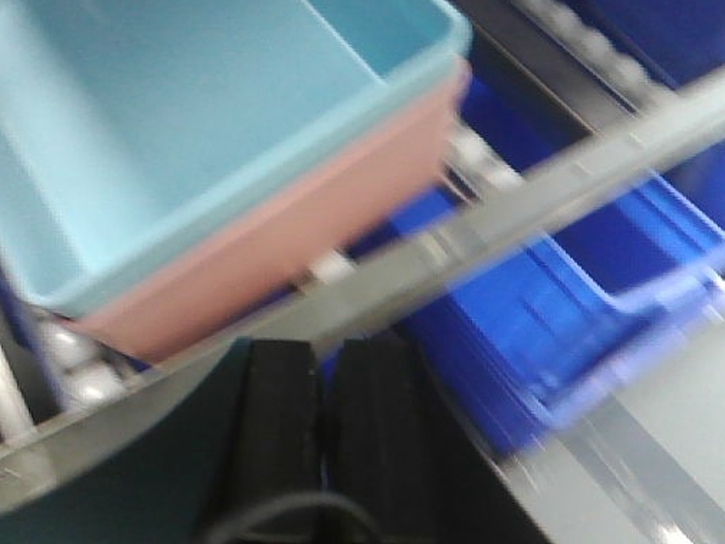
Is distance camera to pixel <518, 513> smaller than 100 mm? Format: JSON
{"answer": true}
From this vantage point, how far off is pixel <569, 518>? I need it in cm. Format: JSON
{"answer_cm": 113.4}
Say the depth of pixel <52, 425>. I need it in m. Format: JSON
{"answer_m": 0.372}
